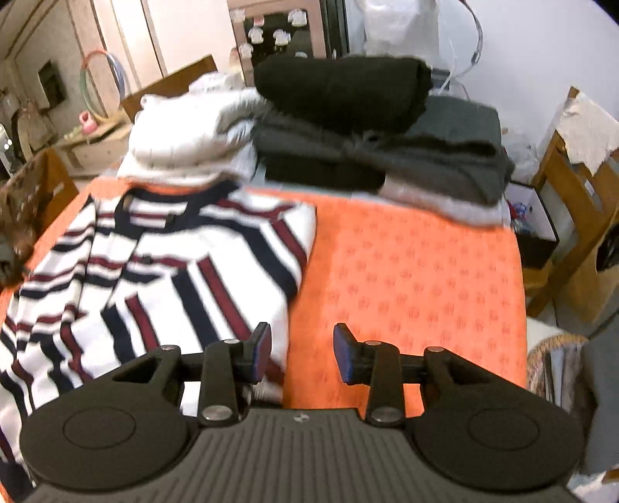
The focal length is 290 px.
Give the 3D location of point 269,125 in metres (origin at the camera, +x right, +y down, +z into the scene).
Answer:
(-0.046, -0.178, 0.349)

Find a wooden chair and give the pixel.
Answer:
(589, 218)

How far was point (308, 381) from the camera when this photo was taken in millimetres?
211

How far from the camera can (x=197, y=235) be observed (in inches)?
11.92

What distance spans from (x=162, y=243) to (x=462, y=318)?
33.6 centimetres

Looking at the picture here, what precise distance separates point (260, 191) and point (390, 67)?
0.740ft

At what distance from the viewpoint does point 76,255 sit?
1.097 feet

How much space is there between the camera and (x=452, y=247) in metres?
0.28

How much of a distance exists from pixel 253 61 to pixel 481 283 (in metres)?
0.80

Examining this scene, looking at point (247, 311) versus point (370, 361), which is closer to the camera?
point (370, 361)

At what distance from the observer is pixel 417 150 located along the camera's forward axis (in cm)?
27.8

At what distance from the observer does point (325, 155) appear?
33.4 cm

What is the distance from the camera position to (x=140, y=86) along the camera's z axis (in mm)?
2044

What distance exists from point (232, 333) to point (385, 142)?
24.3 centimetres

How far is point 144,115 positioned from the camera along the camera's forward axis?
38.3cm

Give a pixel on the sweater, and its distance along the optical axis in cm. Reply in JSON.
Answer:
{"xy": [166, 279], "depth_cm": 26.8}

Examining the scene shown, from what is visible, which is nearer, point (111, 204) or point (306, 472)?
point (306, 472)

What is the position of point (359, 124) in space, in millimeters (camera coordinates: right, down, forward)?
(60, -148, 285)

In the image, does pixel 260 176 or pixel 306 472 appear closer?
pixel 306 472
